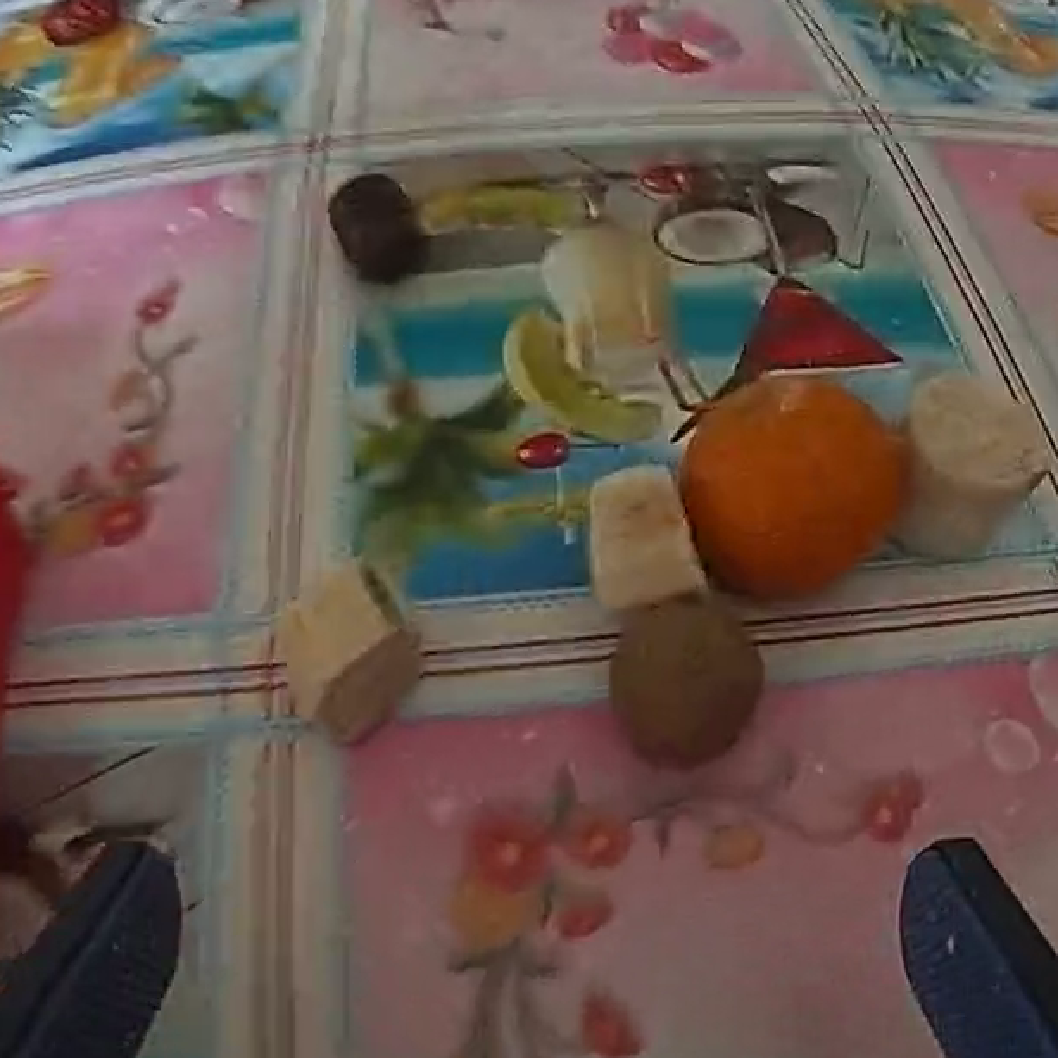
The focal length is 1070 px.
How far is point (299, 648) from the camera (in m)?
0.145
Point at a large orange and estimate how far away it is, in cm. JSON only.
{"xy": [791, 470], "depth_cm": 15.3}
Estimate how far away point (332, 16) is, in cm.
29.7
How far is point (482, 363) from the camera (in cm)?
20.5
